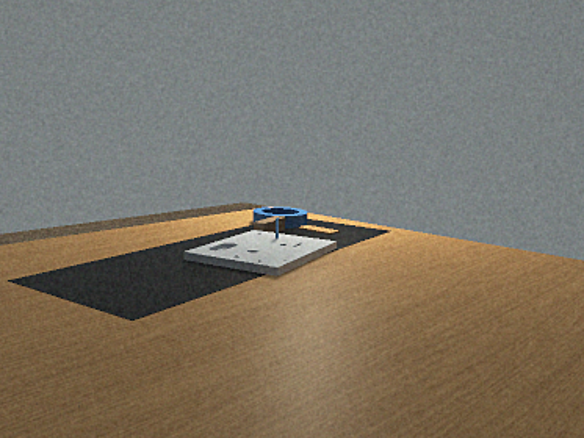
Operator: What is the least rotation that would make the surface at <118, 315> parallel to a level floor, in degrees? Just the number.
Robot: 1
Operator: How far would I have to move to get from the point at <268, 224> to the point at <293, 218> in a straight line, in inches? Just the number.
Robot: 3.8
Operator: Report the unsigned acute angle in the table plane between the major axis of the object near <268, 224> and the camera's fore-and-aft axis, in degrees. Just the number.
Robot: 26
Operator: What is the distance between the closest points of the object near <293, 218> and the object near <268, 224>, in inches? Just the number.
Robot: 0.4
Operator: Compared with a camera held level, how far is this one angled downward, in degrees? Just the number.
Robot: 10
